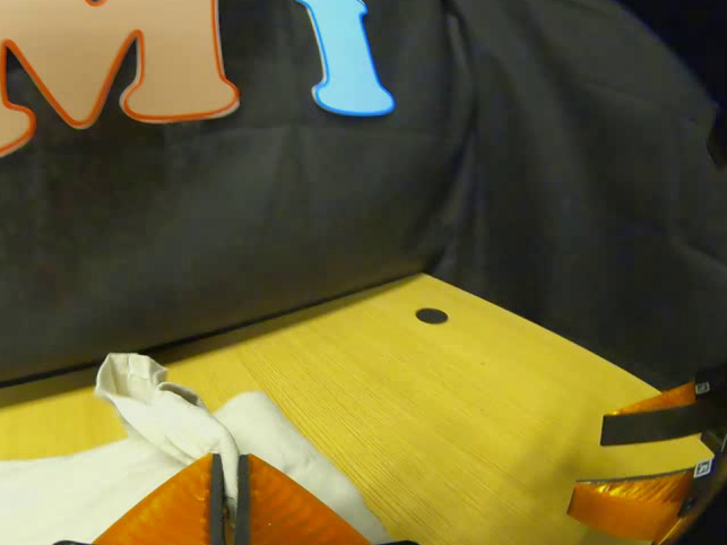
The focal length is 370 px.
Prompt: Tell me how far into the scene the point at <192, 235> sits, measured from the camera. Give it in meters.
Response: Approx. 0.346 meters.

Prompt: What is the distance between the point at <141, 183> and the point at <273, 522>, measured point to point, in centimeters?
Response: Approx. 33.5 centimeters.

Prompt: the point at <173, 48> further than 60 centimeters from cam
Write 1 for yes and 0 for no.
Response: 0

